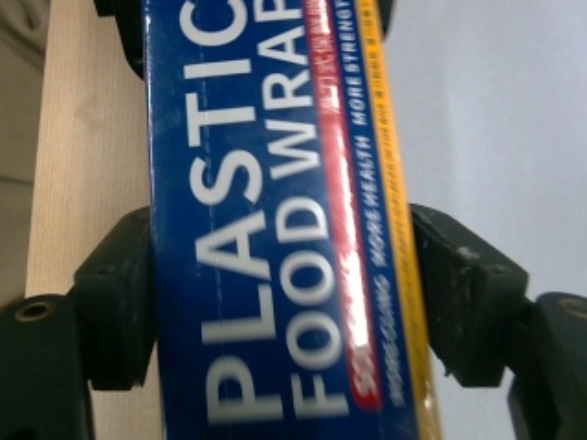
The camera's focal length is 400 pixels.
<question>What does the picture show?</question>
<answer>A blue box of plastic food wrap is shown close up between the black fingers of a gripper.</answer>
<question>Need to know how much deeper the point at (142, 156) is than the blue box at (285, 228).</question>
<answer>102 millimeters</answer>
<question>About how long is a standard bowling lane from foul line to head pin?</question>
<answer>It is about 18.3 metres (60 feet) long.</answer>
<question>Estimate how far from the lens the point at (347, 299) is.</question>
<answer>83 millimeters</answer>
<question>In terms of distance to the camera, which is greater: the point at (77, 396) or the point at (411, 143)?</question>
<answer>The point at (411, 143)</answer>
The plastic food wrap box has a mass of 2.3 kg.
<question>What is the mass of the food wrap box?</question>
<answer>2.3 kg</answer>
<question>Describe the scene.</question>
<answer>A blue box labelled "PLASTIC FOOD WRAP" sits between black gripper fingers, with red and yellow stripes along one side. Behind it are a light wood-coloured surface on the left and a plain pale grey surface on the right.</answer>
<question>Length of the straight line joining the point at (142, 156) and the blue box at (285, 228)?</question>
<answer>128 millimeters</answer>
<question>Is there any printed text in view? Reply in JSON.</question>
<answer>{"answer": "yes"}</answer>
